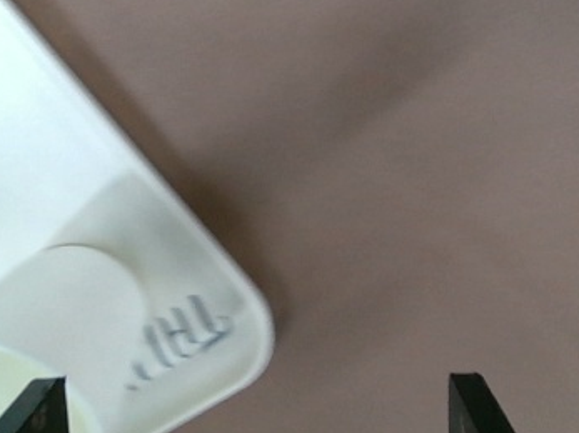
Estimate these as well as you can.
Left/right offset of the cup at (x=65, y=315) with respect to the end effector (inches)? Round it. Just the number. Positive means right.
-3

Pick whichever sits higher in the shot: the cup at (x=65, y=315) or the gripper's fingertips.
the cup at (x=65, y=315)

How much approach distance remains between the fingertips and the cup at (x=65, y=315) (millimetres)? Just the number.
59

